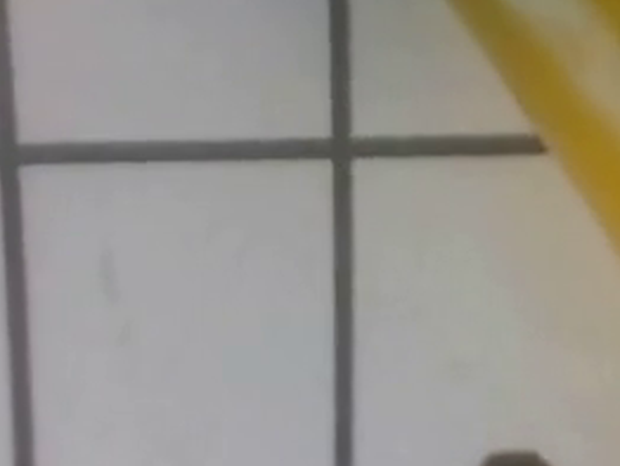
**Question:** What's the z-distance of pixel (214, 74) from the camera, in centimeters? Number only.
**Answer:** 18.6

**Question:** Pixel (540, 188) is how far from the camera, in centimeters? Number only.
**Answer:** 18.7

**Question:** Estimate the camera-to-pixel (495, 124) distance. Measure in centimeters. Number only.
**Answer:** 18.6

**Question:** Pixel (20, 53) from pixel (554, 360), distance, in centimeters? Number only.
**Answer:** 7.9

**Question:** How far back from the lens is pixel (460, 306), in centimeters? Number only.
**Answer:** 18.6

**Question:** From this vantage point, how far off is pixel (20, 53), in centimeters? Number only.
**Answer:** 18.6

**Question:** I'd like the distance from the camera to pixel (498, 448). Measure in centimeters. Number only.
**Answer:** 19.2

